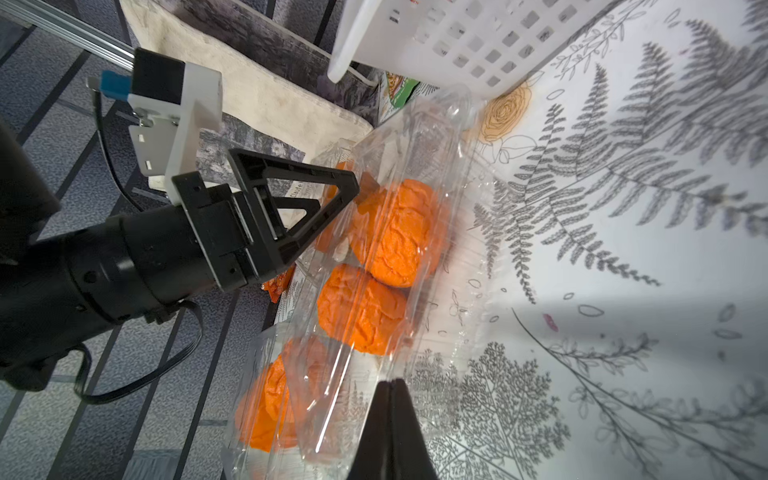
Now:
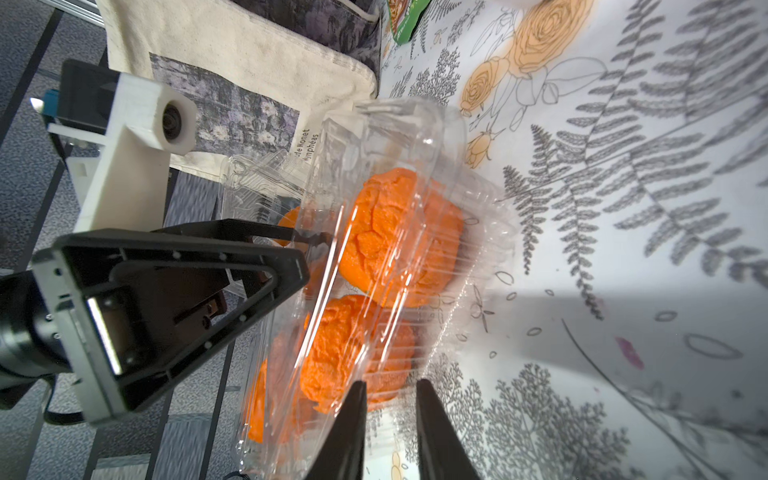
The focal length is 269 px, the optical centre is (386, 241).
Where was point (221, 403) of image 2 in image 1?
[192, 438]
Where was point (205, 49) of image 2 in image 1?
[230, 98]
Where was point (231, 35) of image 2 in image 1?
[255, 89]
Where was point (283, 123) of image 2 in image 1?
hidden
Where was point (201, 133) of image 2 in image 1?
[212, 166]
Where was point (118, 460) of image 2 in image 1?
out of view
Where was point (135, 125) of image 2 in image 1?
moved
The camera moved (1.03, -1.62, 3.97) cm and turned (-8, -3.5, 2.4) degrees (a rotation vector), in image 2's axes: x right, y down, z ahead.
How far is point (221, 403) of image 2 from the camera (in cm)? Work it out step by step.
Same point in image 1: (192, 438)
Lens distortion: small, but non-square pixels can throw off triangulation
Estimated depth: about 58.4 cm
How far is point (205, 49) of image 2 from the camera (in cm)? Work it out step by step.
Same point in image 1: (230, 98)
Lens distortion: small, but non-square pixels can throw off triangulation
Estimated depth: about 30.7 cm
